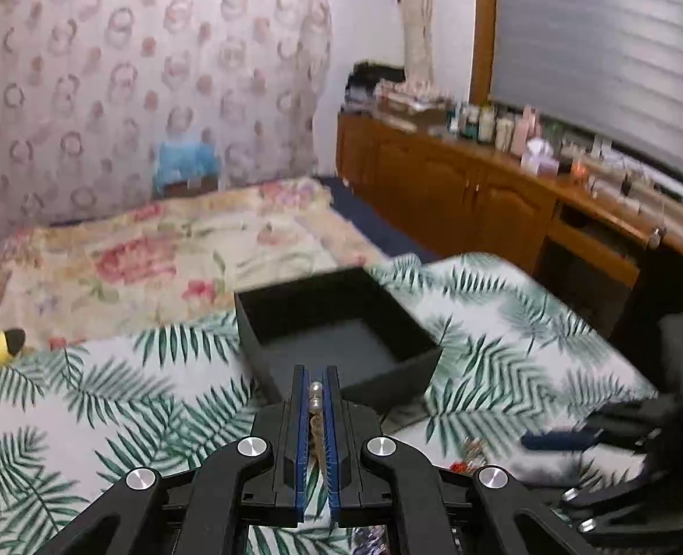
Seen from the camera, the point at (x=105, y=390) lies at a depth of 253 mm.
The segment joining the point at (x=218, y=127) and the point at (x=563, y=419) has a length of 2060 mm.
Out of the point at (x=77, y=27) and the point at (x=180, y=457), the one further from the camera is the point at (x=77, y=27).
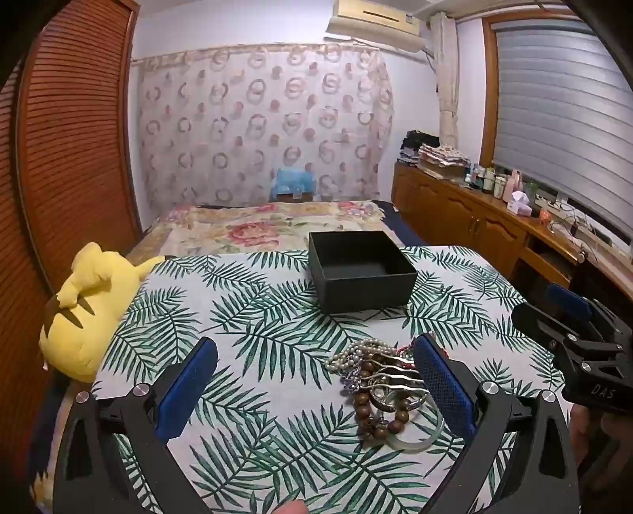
Seen from the camera, the point at (x=302, y=257) lies at a depth of 427 mm.
The segment joining the point at (x=232, y=102) and the point at (x=354, y=284) has a length of 2043 mm.
Out of the point at (x=408, y=236) and the point at (x=410, y=127), the one further from the camera is the point at (x=410, y=127).
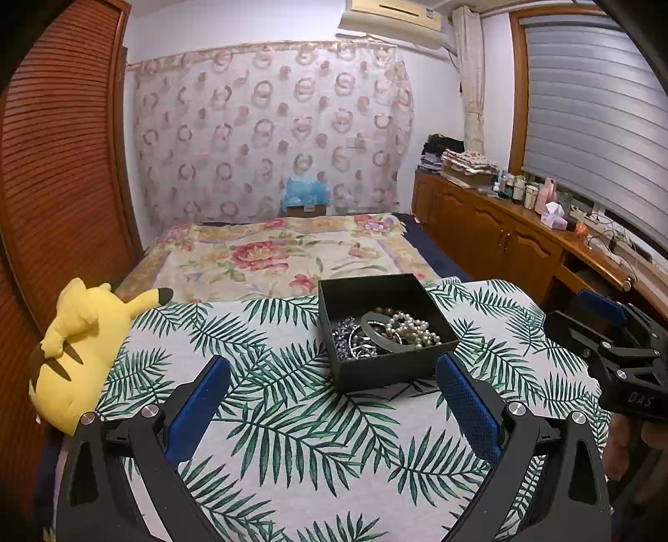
Seen from the camera, the point at (x=187, y=139) lies at a depth of 1520 mm.
The segment joining the point at (x=464, y=454) and the point at (x=435, y=264) has a length of 988 mm.
Out of the point at (x=464, y=454) and the point at (x=218, y=262), the one further from the camera is the point at (x=218, y=262).
